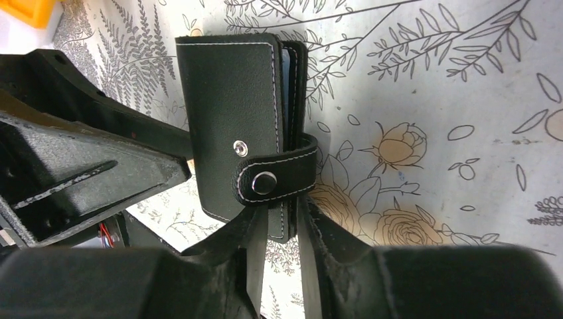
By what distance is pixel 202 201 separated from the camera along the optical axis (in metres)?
0.185

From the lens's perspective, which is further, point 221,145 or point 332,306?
point 221,145

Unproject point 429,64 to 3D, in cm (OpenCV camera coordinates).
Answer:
(4.9, -3.3, 9.6)

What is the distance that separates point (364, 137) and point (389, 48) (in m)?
0.035

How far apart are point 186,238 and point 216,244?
0.210 meters

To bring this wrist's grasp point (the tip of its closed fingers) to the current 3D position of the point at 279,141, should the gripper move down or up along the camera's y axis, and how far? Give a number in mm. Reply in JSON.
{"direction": "up", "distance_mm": 28}

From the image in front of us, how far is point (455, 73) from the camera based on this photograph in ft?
0.301

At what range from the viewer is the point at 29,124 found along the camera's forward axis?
134 mm

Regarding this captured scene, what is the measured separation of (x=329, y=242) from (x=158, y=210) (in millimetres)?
260

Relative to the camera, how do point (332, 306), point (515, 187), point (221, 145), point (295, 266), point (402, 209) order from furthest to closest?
point (295, 266), point (221, 145), point (402, 209), point (515, 187), point (332, 306)

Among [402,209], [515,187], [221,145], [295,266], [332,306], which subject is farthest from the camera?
[295,266]

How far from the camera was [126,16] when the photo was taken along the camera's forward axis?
220 mm

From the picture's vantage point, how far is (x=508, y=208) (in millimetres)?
93

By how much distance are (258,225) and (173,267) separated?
0.206 feet

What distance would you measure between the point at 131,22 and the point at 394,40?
0.206 metres

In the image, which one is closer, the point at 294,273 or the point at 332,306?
the point at 332,306

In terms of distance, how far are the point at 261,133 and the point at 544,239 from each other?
0.108m

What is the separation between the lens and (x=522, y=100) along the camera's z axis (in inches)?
3.26

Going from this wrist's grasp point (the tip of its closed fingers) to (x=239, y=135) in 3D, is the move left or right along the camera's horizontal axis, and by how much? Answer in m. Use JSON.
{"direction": "left", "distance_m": 0.021}

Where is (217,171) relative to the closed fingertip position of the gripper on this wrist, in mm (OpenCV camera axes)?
(-37, -14, 14)

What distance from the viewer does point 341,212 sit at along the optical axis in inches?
5.50

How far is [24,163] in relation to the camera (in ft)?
0.480

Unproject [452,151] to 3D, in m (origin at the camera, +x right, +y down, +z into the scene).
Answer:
(0.058, -0.004, 0.099)

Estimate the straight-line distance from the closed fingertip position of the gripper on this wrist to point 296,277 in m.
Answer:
0.061

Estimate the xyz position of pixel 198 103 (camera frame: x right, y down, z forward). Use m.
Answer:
(-0.045, -0.031, 0.152)

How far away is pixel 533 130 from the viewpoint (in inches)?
3.28

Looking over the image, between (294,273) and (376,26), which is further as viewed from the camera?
(294,273)
